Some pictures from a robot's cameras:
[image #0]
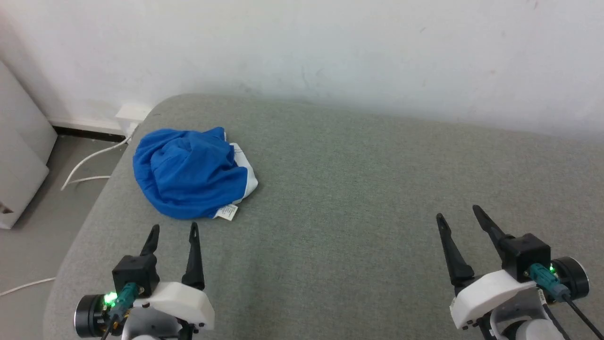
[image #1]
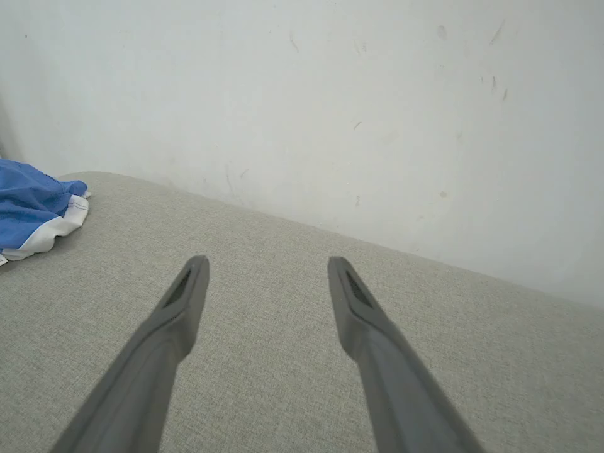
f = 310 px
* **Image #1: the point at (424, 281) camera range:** 36.8 cm
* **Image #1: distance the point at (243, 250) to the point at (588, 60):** 45.7 cm
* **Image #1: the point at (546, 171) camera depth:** 44.1 cm
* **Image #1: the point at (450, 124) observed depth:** 44.8 cm
